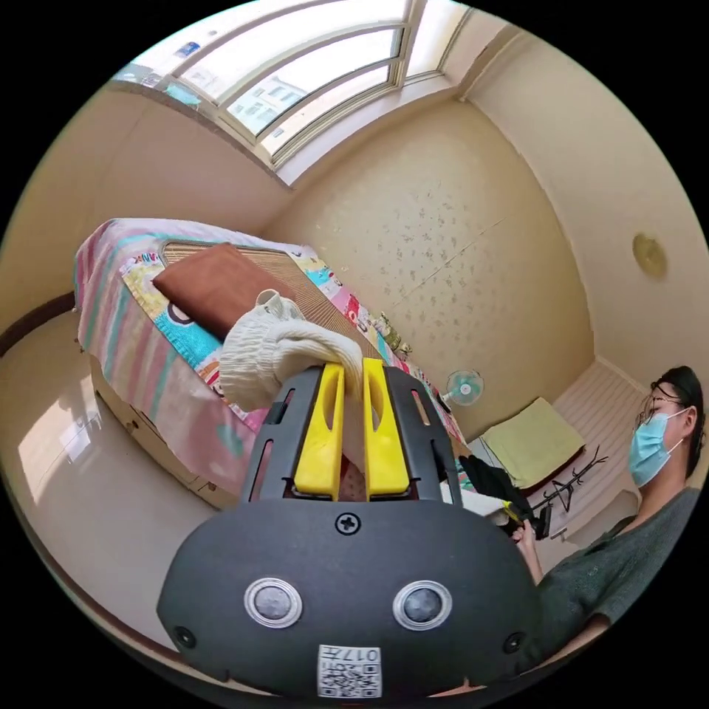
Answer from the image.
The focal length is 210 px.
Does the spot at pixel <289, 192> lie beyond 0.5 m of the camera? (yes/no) yes
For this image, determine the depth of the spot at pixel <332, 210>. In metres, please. 1.49 m
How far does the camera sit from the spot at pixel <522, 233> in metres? 1.35 m
